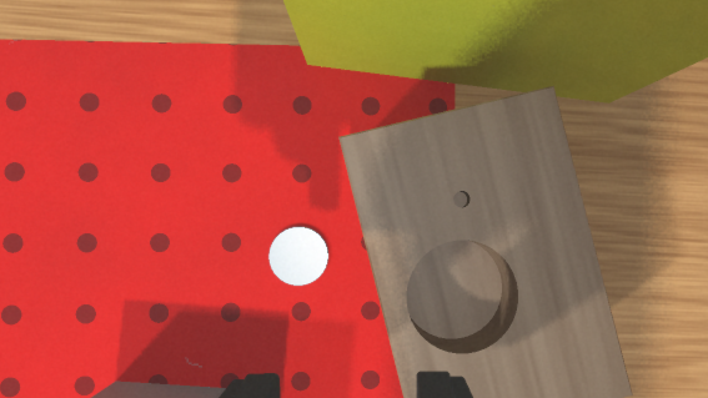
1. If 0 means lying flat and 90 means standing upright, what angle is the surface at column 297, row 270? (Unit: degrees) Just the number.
0
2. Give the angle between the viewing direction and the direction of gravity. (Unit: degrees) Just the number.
2
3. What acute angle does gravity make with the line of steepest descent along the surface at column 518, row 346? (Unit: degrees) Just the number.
90
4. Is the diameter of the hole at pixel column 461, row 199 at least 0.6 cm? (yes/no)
no
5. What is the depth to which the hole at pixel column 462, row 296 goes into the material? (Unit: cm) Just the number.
1.6
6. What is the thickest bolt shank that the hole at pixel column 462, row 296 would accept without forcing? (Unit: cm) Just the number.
3.1
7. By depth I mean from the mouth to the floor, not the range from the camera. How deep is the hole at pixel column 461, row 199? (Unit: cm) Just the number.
0.4
